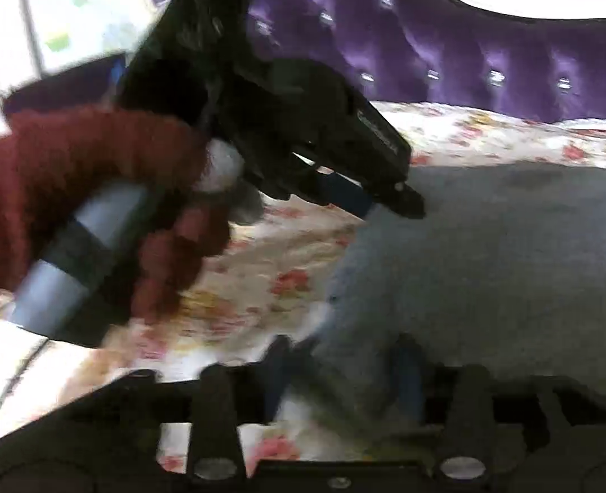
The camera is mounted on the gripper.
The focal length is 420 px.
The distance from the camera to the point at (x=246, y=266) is 26.0 centimeters.
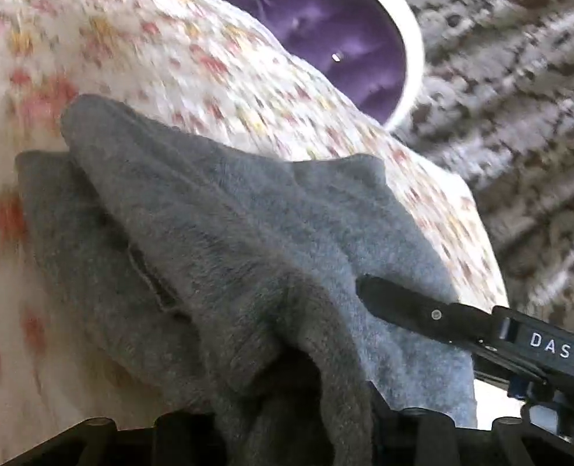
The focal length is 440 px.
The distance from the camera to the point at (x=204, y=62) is 38.0 centimeters.
